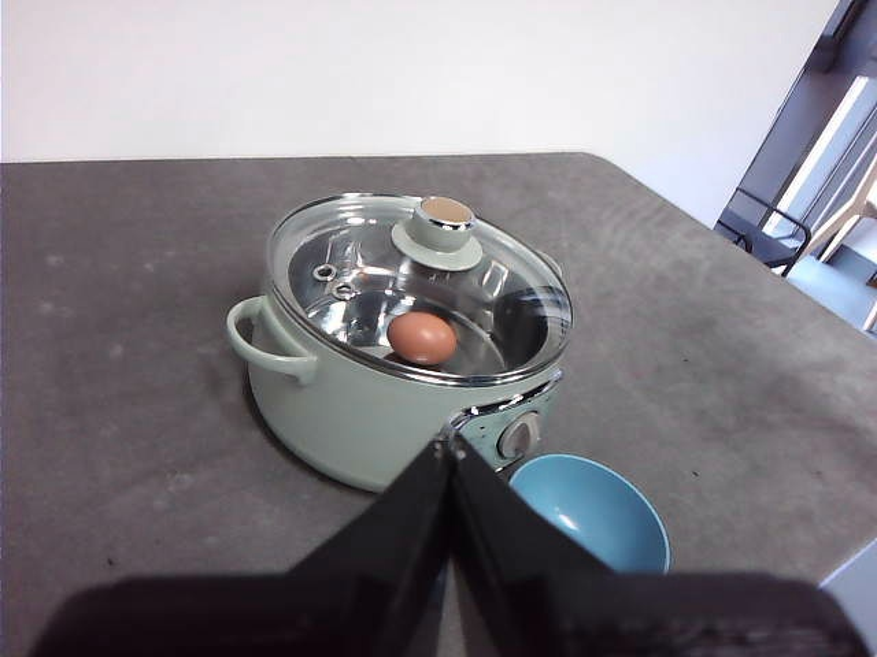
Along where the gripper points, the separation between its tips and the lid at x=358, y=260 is 15.6 in.
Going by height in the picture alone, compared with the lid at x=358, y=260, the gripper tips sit lower.
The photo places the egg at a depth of 20.4 in.
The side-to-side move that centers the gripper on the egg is 0.9 in left.
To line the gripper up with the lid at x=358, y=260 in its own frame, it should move 3.0 in left and 2.2 in down.
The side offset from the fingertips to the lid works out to 3.0 in left.
